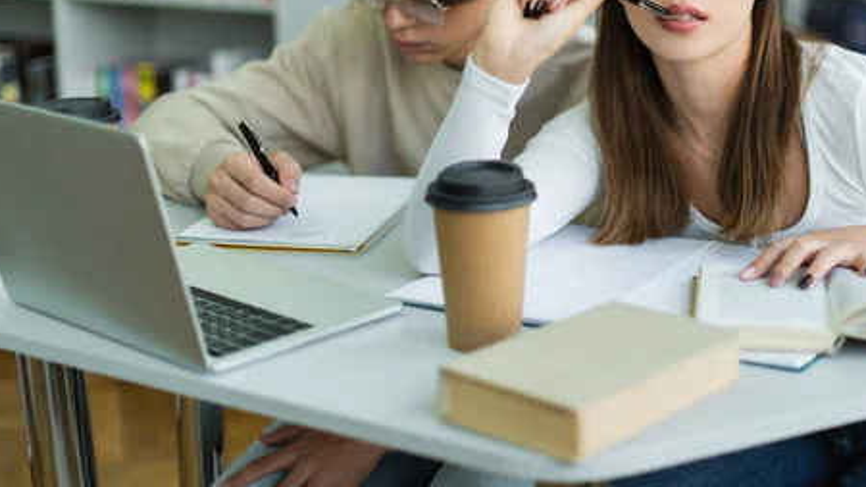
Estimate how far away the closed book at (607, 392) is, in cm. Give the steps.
Opposite edges: (457, 426), (734, 332)
Real span ≈ 21.7 cm
Span in pixels = √((734 − 457)² + (426 − 332)²) = 293 px
Focal length ≈ 1390 px
Distance = focal length × real span ÷ span in pixels = 1390 × 21.7 ÷ 293 = 102.9 cm
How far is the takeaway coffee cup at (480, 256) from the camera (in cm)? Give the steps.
Opposite edges: (472, 160), (499, 341)
Real span ≈ 15.3 cm
Span in pixels = √((499 − 472)² + (341 − 160)²) = 183 px
Distance = focal length × real span ÷ span in pixels = 1390 × 15.3 ÷ 183 = 116.2 cm
